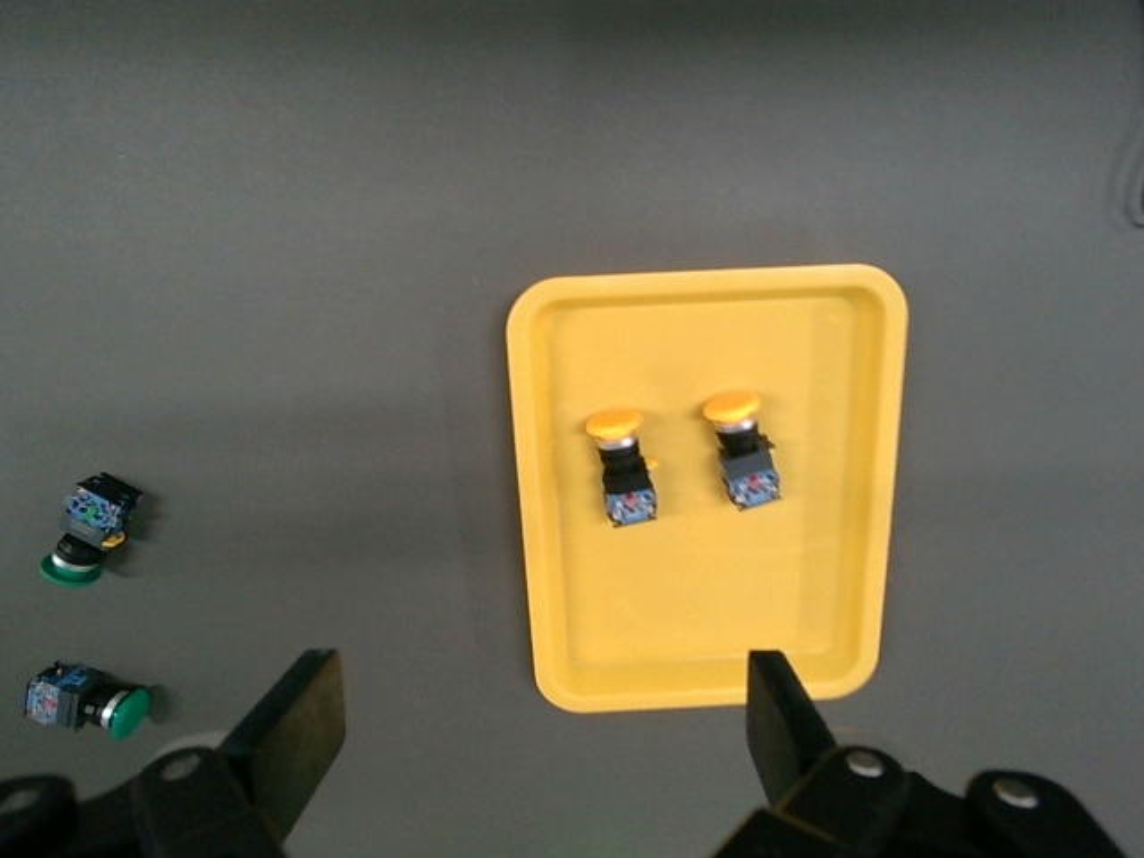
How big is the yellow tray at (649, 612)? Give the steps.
Real size: about 26.5 cm
Opposite edges: (520, 497), (892, 479)
Size in the image = sqrt((892 - 520)^2 + (497 - 479)^2) = 372 px
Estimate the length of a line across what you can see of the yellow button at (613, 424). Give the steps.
Real size: about 3.7 cm
Opposite edges: (587, 424), (639, 424)
Size in the image = 639 - 587 = 52 px
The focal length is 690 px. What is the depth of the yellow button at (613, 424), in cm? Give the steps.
Depth = focal length * real size / size in the image = 690 * 3.7 / 52 = 49.1 cm
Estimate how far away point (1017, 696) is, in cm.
58.0
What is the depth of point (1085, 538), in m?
0.539
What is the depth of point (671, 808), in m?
0.610
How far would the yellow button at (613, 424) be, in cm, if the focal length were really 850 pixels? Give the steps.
Depth = focal length * real size / size in the image = 850 * 3.7 / 52 = 60.5 cm
